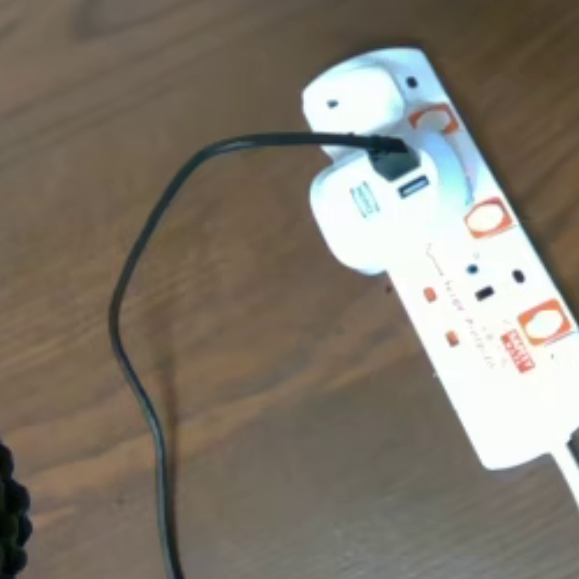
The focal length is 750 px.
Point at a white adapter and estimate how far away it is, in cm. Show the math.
Location: (413, 214)
Endpoints: (434, 364), (560, 294)
Size in pixels = sqrt((560 - 434)^2 + (364 - 294)^2) = 144 px
Actual size: about 6.5 cm
Depth = focal length * actual size / size in pixels = 750 * 6.5 / 144 = 33.9 cm
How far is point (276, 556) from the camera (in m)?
0.352
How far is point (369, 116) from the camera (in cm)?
36.7
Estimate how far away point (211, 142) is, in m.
0.414
